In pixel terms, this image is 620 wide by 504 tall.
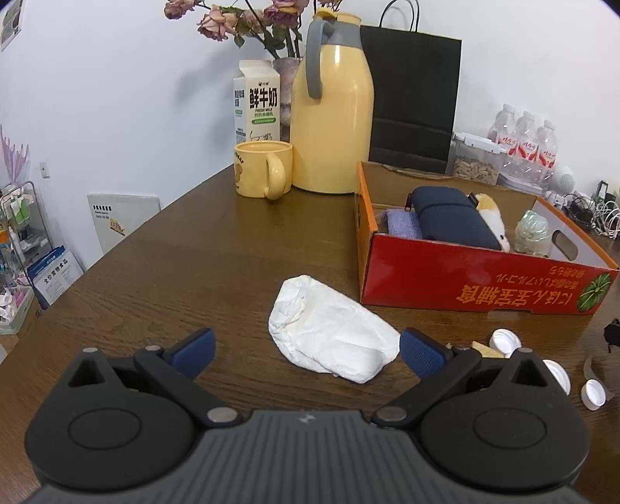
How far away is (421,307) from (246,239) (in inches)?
8.20

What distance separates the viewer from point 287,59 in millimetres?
469

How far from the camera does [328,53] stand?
358 millimetres

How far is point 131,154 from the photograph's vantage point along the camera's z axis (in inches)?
31.12

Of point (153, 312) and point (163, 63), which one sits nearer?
point (153, 312)

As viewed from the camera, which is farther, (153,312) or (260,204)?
(260,204)

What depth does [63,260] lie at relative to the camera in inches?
41.43

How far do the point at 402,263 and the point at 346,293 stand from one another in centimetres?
6.5

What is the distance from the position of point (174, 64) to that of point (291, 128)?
19.90 inches

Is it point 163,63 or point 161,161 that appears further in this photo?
point 161,161

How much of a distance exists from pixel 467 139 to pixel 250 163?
1.346 ft

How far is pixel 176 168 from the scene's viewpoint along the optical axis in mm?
787

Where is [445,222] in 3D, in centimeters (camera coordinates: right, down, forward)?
(12.2, -3.3, 23.7)

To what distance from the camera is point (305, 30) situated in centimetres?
49.6

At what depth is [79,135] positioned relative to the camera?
30.79 inches

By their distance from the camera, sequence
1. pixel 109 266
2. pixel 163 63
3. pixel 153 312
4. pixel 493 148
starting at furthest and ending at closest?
1. pixel 163 63
2. pixel 493 148
3. pixel 109 266
4. pixel 153 312

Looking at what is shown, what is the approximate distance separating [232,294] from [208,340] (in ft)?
0.422

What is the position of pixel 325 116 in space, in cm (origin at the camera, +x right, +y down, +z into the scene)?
(2.6, -21.7, 40.2)

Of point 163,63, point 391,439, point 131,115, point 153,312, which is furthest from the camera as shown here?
point 131,115

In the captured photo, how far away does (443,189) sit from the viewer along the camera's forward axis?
294 millimetres

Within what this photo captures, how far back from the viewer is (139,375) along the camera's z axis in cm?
7.9

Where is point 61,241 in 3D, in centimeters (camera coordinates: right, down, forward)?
(-130.8, -9.3, 111.8)

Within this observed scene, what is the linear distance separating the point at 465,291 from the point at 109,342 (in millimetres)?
305
